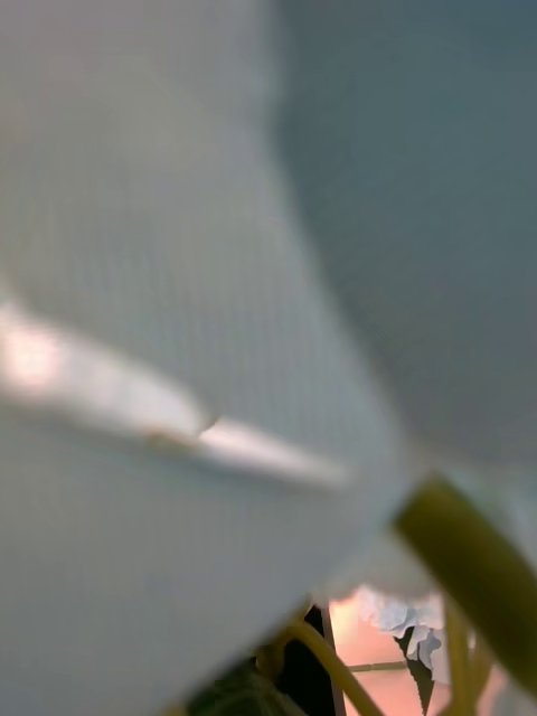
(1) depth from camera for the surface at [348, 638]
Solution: From the viewpoint of this photo, the surface at [348, 638] is 45.6 centimeters away.
